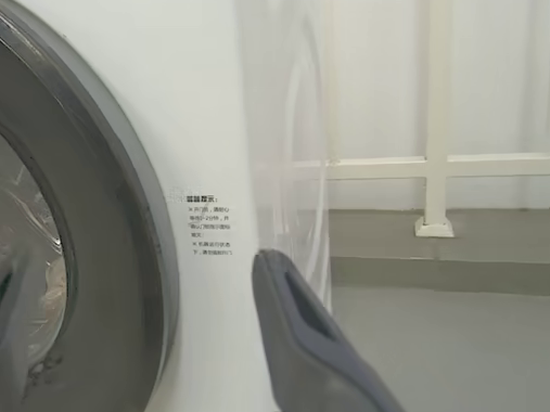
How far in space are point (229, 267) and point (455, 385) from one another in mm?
658

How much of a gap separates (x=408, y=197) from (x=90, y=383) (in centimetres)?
96.7

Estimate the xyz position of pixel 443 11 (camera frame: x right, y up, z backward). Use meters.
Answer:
(0.290, 0.347, -1.029)

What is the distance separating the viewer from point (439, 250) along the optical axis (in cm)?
117.0

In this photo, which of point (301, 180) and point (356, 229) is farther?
point (356, 229)

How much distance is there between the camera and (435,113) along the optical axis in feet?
3.63

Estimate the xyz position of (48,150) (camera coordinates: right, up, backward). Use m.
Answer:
(-0.149, 0.037, -0.333)

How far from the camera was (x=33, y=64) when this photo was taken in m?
0.30

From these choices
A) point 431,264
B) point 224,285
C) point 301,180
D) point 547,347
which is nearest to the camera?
point 224,285

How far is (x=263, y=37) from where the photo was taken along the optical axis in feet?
1.17

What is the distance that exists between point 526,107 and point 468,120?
10.0 centimetres

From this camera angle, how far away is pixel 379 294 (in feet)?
3.84

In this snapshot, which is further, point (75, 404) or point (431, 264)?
point (431, 264)

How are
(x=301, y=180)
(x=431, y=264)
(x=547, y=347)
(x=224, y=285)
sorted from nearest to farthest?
(x=224, y=285) < (x=301, y=180) < (x=547, y=347) < (x=431, y=264)

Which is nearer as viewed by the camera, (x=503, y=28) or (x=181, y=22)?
(x=181, y=22)

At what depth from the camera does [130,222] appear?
0.34 metres

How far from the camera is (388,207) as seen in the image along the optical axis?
4.199 ft

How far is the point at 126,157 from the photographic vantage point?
33.9cm

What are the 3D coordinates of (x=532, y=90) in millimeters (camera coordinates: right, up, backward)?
(471, 221, -1141)

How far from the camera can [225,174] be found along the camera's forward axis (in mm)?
350

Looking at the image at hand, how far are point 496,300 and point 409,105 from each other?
402mm

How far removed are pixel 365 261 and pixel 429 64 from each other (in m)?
0.41

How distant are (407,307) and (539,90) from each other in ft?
1.57
